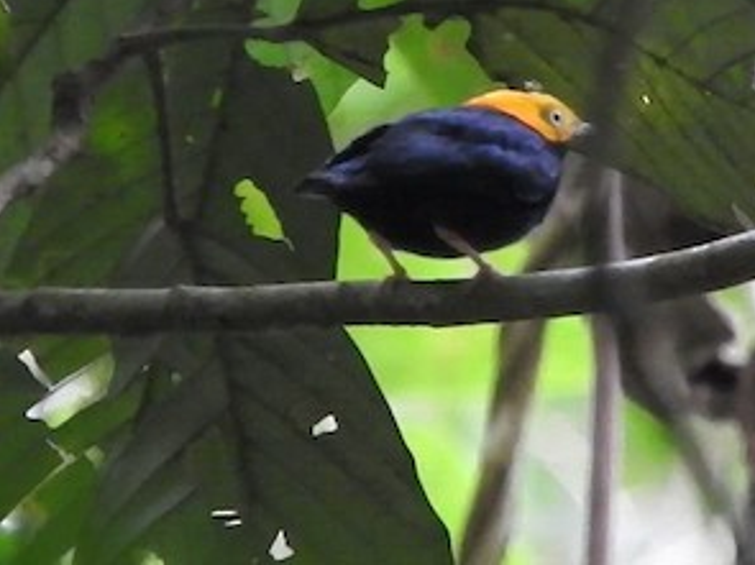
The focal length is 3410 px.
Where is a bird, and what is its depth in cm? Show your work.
Position in the image: (454, 175)
Endpoints: (300, 193), (589, 129)
Apparent size = sqrt((589 - 300)^2 + (193 - 129)^2) = 296 px
Physical size: about 8.8 cm
Distance = focal length * physical size / apparent size = 3410 * 8.8 / 296 = 101.4 cm
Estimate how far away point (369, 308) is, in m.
0.846
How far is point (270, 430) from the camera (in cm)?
99.6
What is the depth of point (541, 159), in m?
1.030
